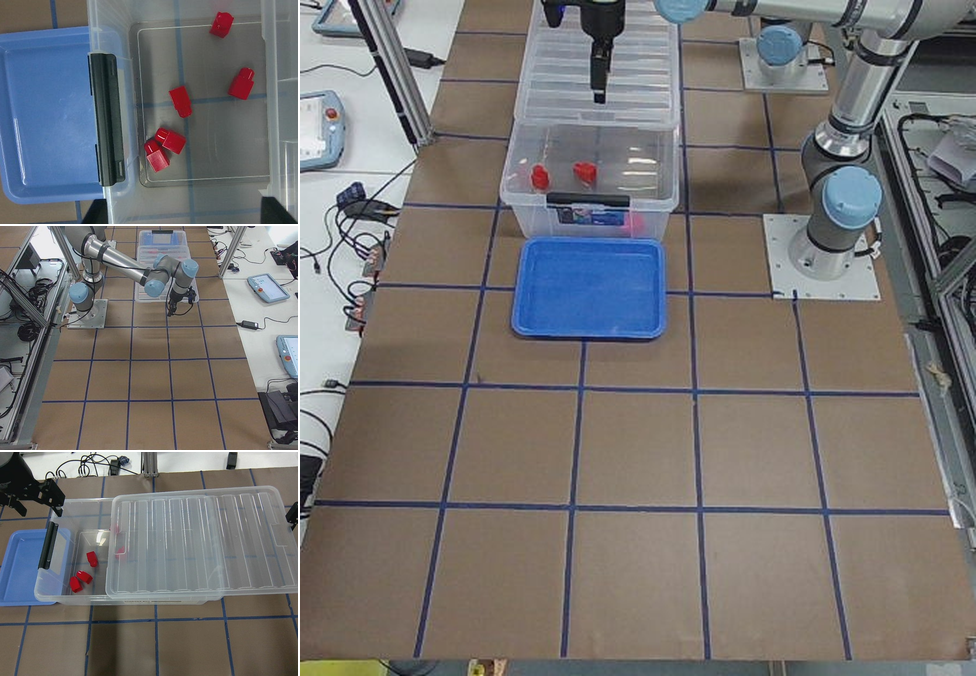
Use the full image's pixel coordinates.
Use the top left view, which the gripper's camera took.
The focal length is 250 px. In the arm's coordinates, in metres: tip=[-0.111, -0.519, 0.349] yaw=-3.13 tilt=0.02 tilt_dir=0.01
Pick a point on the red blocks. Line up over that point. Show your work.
Red blocks: at (172, 141)
Spot straight below the gripper: (173, 123)
Offset right in the picture ≈ -0.003 m
Offset up in the picture ≈ -0.030 m
Picture right, in the arm's axes = (cos(yaw), sin(yaw)) = (cos(-3.13), sin(-3.13)) = (-1.000, -0.012)
Picture up, in the arm's axes = (-sin(yaw), cos(yaw)) = (0.012, -1.000)
Move = offset right * picture right + offset up * picture up = -0.003 * (-1.000, -0.012) + (-0.030) * (0.012, -1.000) = (0.003, 0.030) m
Goal = tip + move = (-0.111, -0.519) + (0.003, 0.030) = (-0.108, -0.489) m
Distance to move = sqrt(0.003^2 + 0.030^2) = 0.030 m
Already lined up (within 0.02 m)? 0.030 >= 0.02, so no
